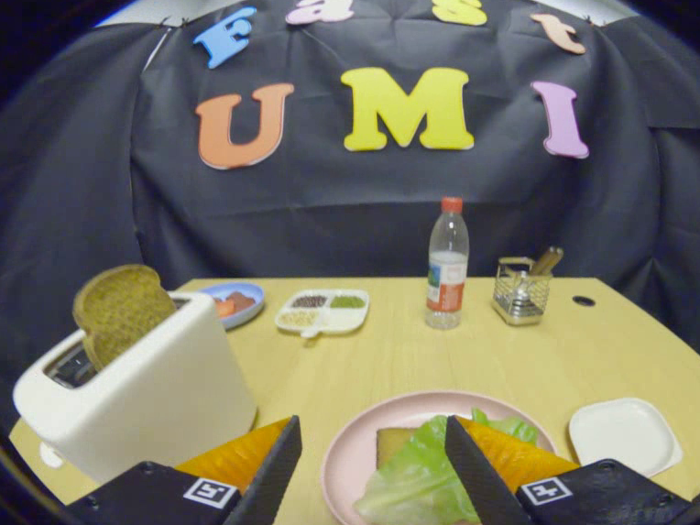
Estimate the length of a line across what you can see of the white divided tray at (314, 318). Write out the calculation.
True size ≈ 16.2 cm
Edge pixels: (277, 313), (366, 313)
Size in the image = 366 − 277 = 89 px
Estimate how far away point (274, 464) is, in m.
0.091
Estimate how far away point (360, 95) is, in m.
0.635
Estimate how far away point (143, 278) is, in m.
0.193
